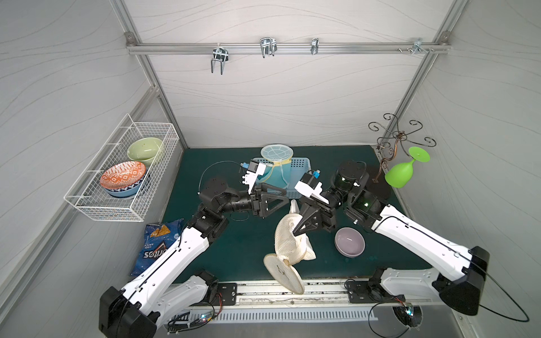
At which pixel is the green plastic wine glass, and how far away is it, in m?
(399, 174), 0.815 m
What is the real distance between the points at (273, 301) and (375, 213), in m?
0.510
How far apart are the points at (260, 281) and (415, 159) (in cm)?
72.6
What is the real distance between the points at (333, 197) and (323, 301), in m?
0.465
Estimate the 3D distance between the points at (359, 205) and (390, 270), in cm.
30.1
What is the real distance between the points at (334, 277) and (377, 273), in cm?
16.4
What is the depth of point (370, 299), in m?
0.736
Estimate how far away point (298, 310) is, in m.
0.726
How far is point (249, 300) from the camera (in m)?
0.742
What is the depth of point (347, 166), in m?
0.498
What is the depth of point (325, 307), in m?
0.732
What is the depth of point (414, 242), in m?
0.446
